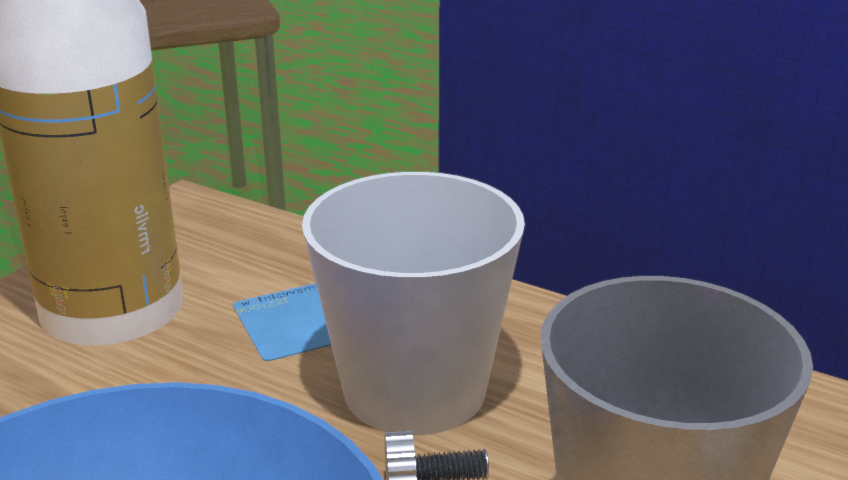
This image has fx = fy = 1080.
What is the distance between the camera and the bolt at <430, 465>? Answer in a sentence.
The estimated depth of the bolt at <430, 465> from the camera is 404mm.
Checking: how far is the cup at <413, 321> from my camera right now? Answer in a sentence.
In camera coordinates, the cup at <413, 321> has a depth of 407mm.
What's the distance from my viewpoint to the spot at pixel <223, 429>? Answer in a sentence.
The camera sees the spot at pixel <223, 429> at a depth of 403mm.
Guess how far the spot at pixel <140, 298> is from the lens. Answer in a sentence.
From where the picture was taken, the spot at pixel <140, 298> is about 500mm away.
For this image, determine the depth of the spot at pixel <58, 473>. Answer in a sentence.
Seen from the camera, the spot at pixel <58, 473> lies at a depth of 394mm.
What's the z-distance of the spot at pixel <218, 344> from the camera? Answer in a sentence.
In this image, the depth of the spot at pixel <218, 344> is roughly 503mm.
